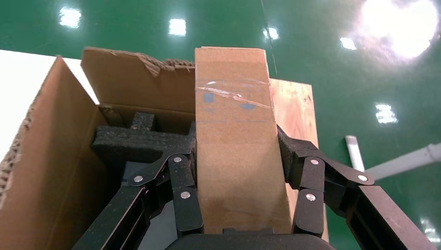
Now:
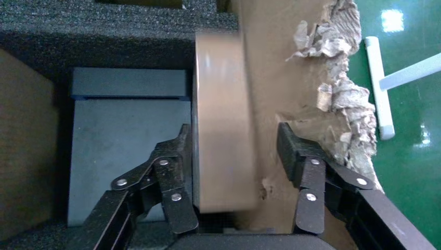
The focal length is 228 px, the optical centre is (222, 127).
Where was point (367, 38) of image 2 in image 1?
[347, 137]
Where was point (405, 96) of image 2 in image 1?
[386, 189]
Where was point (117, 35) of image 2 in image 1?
[160, 149]
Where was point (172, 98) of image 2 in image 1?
hidden
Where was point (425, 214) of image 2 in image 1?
out of view
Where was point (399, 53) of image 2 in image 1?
[376, 151]
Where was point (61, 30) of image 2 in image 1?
[130, 145]
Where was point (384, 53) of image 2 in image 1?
[362, 149]
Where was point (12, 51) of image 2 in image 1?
[98, 152]
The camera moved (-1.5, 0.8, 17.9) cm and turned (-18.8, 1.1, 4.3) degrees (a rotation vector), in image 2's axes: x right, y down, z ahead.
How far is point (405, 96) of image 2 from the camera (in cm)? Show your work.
Same point in image 1: (386, 189)
Lens distortion: small
Without the rotation = (386, 189) rotated by (18.8, -1.1, -4.3) degrees = (377, 101)
Disparity in x = 377 - 405 = -28 px
Pixels from centre = 377 - 222 = 155 px
Depth = (focal length * move right - pixels from centre * move ahead) / disparity = (228 * (-1.5) - 155 * 17.9) / (-28) = (-342 - 2774.5) / (-28) = -3116.5 / (-28) = 111.3 cm
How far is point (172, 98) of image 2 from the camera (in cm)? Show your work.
Same point in image 1: hidden, so can't triangulate
Depth by eye ≈ 32.2 cm
